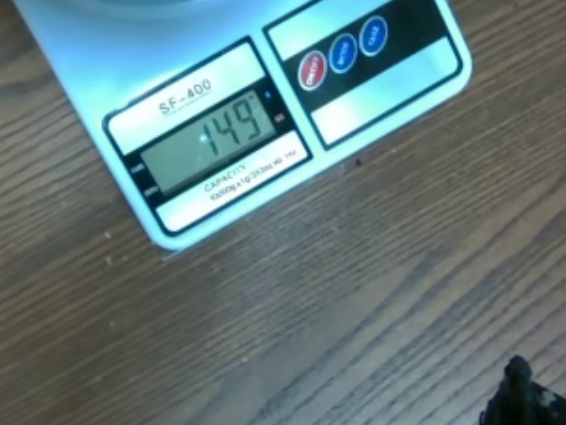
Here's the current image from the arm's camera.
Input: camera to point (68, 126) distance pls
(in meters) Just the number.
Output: 0.247
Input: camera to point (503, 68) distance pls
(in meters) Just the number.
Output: 0.279
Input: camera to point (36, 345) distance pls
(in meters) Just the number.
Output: 0.250
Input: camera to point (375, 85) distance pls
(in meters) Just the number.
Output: 0.253
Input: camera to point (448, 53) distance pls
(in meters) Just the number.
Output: 0.257
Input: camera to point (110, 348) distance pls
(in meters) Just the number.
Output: 0.255
